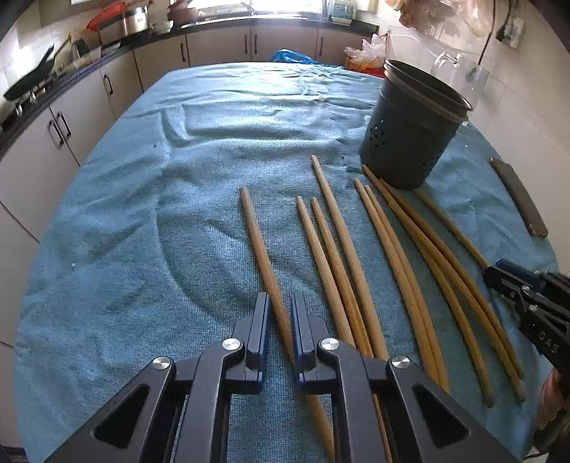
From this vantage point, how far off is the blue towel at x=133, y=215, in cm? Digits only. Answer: 15.6
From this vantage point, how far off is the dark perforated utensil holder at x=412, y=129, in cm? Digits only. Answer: 14.6
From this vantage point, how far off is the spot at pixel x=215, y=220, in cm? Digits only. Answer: 15.8
